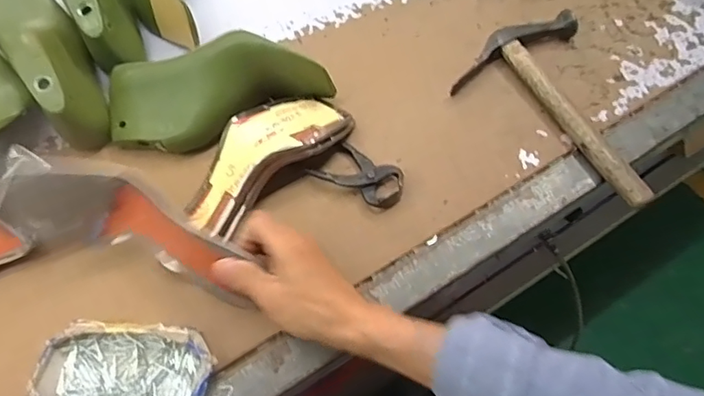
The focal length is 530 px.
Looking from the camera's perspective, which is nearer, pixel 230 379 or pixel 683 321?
pixel 230 379

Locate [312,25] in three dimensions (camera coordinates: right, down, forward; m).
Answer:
(-0.045, -0.196, 0.599)

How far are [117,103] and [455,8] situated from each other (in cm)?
37.9

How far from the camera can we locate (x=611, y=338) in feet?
3.975

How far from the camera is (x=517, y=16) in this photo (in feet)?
1.942

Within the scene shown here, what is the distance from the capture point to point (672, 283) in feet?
3.805

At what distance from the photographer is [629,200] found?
472 mm

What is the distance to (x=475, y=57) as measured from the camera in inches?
22.01

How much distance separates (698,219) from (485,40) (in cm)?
93.9

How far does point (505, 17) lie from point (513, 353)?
395 millimetres

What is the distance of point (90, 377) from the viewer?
0.429 meters

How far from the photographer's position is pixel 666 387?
13.02 inches

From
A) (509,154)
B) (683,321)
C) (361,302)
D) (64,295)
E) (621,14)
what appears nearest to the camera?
(361,302)

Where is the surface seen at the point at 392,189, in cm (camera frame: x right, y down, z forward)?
(3.7, -0.8, 47.8)

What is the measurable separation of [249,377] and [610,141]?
0.403 meters

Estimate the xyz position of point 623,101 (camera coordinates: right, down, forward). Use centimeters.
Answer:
(27.7, -9.9, 53.5)

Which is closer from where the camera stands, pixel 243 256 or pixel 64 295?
pixel 243 256

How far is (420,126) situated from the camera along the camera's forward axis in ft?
1.731

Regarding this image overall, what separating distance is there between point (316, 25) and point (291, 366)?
14.72 inches

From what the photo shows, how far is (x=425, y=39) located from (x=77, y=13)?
0.354m

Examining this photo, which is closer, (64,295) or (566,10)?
(64,295)

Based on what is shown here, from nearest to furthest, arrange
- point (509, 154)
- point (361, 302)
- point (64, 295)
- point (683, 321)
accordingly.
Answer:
point (361, 302) → point (64, 295) → point (509, 154) → point (683, 321)

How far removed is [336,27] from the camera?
0.596 meters
